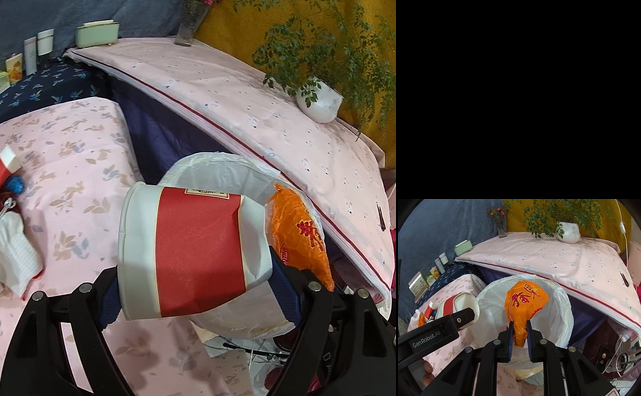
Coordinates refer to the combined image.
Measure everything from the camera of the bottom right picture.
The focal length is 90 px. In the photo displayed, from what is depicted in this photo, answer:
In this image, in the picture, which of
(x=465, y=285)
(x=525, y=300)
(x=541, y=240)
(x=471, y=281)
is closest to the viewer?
(x=525, y=300)

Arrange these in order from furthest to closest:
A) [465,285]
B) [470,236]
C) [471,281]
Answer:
[470,236] → [471,281] → [465,285]

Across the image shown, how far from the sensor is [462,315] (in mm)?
96

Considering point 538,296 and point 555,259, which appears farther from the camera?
point 555,259

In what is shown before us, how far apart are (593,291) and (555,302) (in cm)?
10.5

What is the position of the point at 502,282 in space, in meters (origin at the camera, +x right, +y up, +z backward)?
(-0.057, 0.059, -0.294)

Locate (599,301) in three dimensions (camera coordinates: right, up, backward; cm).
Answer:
(18.6, 0.0, -16.4)

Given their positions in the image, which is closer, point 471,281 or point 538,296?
point 538,296

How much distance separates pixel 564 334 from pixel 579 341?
1.691ft

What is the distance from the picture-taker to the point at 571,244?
1.370 feet

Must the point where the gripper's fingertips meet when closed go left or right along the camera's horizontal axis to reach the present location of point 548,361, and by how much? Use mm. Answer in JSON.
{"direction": "right", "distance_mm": 19}

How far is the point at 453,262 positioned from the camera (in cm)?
81.3

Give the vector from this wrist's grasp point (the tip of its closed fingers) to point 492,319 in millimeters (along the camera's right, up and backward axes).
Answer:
(-93, -25, -175)

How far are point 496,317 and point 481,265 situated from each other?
11.06 inches

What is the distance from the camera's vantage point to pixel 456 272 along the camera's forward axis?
2.060ft

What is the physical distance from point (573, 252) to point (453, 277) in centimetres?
84.3

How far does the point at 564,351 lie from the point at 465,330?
0.738 feet

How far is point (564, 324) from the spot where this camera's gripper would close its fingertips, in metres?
0.088

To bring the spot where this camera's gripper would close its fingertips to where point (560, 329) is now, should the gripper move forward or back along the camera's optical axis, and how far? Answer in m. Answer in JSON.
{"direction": "forward", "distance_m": 0.031}

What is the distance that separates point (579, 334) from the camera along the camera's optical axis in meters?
0.516

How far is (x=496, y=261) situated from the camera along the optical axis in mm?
357

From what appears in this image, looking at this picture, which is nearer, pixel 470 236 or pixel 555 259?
pixel 555 259

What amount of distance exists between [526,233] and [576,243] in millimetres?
553

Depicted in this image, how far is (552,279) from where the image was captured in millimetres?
234

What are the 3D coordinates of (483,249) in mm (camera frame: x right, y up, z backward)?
(-293, 414, -631)

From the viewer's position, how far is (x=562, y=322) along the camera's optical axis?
6.56 inches

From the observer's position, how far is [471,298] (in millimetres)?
129
